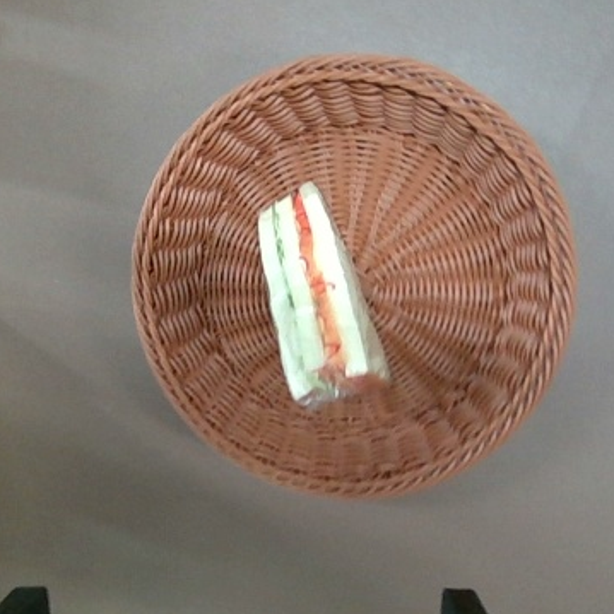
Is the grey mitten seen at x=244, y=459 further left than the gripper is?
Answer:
There isn't a grey mitten in this view.
